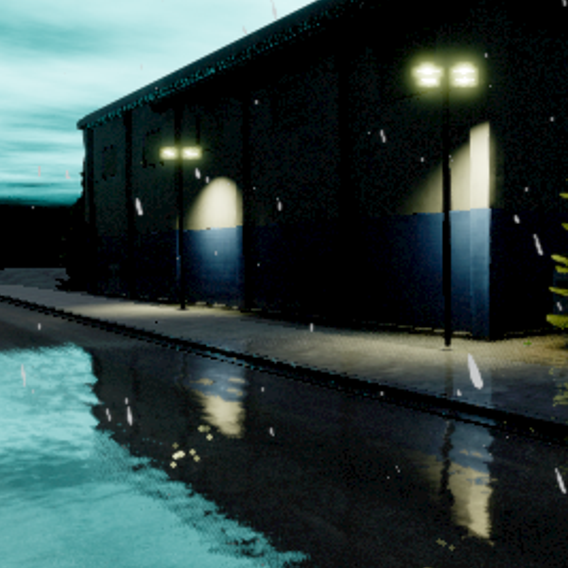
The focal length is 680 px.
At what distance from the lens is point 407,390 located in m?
15.9

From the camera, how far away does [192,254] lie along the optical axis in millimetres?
50292

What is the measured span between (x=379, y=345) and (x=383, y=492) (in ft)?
47.4

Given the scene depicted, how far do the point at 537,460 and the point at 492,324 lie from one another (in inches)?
598

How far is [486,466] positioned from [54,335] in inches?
1027

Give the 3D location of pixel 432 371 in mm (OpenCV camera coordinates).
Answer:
(4249, 2447, 18482)

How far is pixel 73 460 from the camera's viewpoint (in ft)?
41.8

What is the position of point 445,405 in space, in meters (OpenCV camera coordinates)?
(3.69, 2.73, 14.77)

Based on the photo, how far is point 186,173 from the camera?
50739 mm

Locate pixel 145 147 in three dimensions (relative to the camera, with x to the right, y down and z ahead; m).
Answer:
(-10.04, -10.68, 57.56)

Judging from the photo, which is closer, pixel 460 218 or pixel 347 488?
pixel 347 488

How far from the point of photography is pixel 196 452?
41.9ft

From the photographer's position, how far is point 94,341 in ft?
99.8

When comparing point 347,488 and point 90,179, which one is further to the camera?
point 90,179

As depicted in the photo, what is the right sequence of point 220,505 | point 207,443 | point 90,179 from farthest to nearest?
point 90,179 > point 207,443 > point 220,505

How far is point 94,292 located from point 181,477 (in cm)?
5854

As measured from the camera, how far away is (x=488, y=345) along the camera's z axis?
80.2 ft

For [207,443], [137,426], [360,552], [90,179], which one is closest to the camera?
[360,552]

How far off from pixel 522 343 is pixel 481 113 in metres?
9.01

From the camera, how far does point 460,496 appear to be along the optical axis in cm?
948

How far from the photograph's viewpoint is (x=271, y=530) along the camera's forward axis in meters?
8.87

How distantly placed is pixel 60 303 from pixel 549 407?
43.1 m

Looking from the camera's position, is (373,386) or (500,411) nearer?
(500,411)
